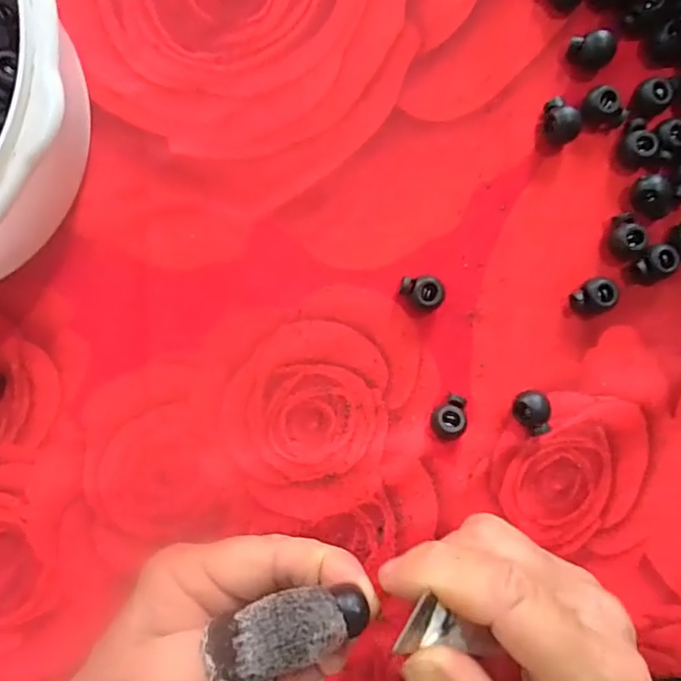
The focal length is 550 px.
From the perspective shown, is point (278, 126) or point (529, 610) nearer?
point (529, 610)

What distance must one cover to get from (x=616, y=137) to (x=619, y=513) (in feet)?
0.549

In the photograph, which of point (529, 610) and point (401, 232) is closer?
point (529, 610)

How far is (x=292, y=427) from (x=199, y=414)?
0.132 feet

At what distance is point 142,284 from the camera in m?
0.233

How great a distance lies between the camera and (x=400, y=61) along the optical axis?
0.242 m

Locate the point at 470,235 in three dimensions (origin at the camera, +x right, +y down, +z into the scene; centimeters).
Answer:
(5.8, -4.7, 24.8)

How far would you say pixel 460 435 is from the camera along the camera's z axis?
246 millimetres

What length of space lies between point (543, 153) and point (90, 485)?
242 mm

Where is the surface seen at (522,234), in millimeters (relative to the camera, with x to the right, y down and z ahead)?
(81, -48, 247)

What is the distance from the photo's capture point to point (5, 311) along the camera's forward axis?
0.229 meters

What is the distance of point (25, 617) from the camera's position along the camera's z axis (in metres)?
0.228

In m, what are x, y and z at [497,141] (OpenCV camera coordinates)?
(0.069, -0.088, 0.245)

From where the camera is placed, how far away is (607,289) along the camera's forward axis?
23.7 centimetres

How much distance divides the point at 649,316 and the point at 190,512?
22.0 centimetres

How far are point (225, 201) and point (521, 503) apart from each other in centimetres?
18.2

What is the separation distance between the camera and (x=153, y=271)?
9.19 inches

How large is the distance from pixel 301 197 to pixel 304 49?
64 millimetres

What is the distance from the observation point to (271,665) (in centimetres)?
17.6

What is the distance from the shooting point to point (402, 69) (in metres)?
0.242

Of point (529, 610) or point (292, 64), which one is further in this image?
point (292, 64)
